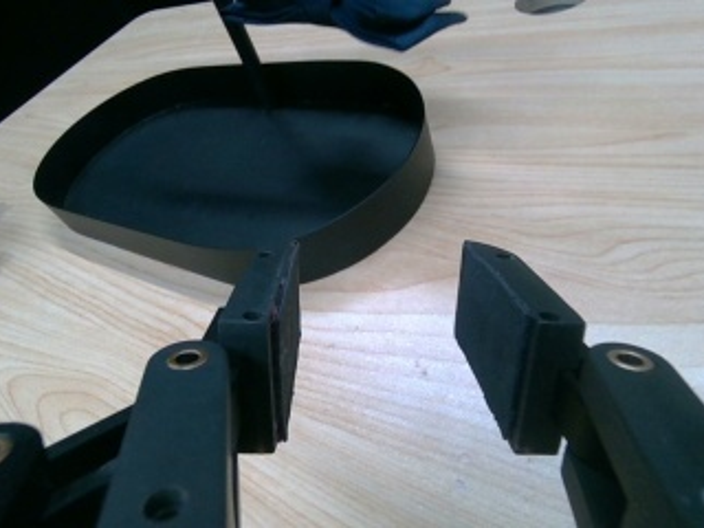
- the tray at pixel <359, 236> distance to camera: 0.22 metres.
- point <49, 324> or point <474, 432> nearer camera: Point <474, 432>.
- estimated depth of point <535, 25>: 0.32 metres.
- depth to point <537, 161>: 0.23 metres.
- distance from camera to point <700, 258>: 0.18 metres.
